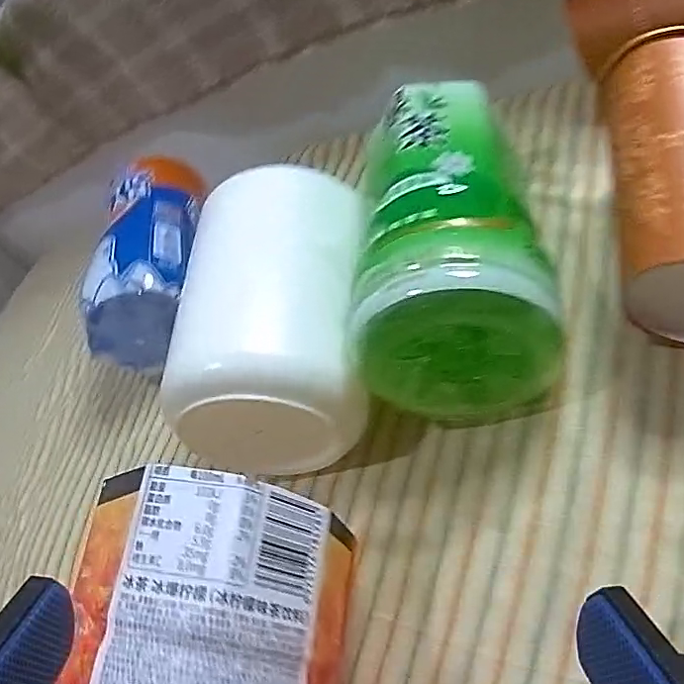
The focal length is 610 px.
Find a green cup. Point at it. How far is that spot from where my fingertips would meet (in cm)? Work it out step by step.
Where the fingertips would meet: at (326, 567), depth ≈ 12.9 cm
Green cup: at (448, 271), depth ≈ 15.6 cm
Forward = object depth - fingertip depth = 15.6 - 12.9 = 2.7 cm
Right of the fingertips ≈ 3.2 cm
Down from the fingertips ≈ -7.0 cm
Straight-line distance = sqrt(forward^2 + right^2 + down^2) = sqrt(2.7^2 + 3.2^2 + (-7.0)^2) = 8.2 cm
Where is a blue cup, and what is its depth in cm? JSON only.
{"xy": [141, 251], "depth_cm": 28.0}
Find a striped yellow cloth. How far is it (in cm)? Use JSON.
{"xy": [661, 556], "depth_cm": 14.7}
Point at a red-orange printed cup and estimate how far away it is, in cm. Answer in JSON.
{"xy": [197, 667], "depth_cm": 13.1}
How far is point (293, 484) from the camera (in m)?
0.231
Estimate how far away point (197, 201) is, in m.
0.340
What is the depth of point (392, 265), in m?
0.167
